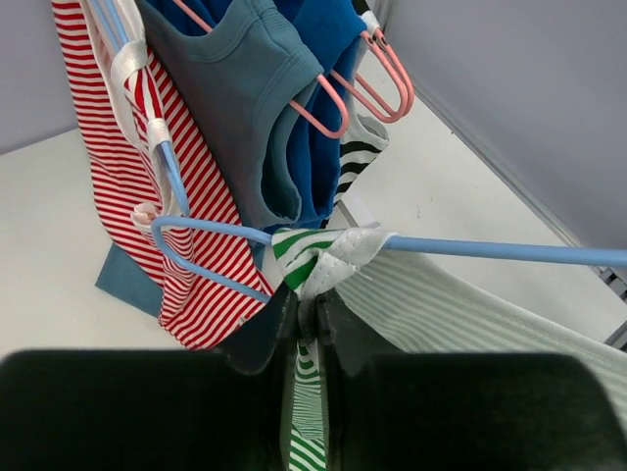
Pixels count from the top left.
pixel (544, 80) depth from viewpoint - 0.593 metres
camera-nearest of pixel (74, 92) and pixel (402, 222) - pixel (74, 92)
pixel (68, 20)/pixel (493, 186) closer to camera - pixel (68, 20)
